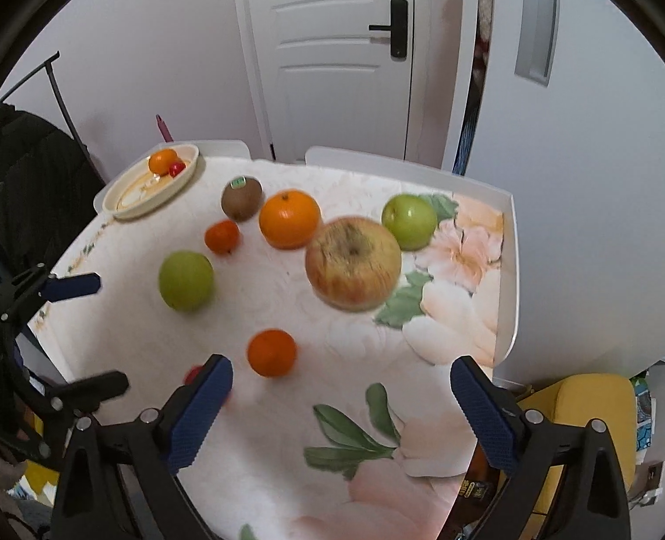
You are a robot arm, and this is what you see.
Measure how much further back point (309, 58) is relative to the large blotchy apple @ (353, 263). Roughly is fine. about 0.74 m
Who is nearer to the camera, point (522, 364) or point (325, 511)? point (325, 511)
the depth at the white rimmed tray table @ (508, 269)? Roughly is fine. about 0.20 m
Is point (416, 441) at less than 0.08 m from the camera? no
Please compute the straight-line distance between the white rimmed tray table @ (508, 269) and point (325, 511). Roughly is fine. about 0.24 m
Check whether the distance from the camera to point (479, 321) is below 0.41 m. yes
